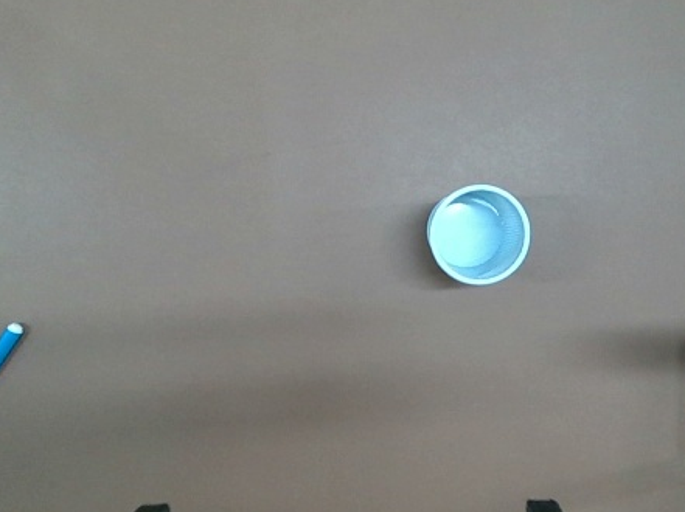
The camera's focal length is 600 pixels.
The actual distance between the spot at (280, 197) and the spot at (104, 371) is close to 0.271 metres.
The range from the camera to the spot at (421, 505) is 0.648 metres.
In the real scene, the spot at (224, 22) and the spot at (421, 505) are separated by 0.556 metres, point to point.
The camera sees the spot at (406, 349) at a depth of 0.640 metres.
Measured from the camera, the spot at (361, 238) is 0.638 metres away.
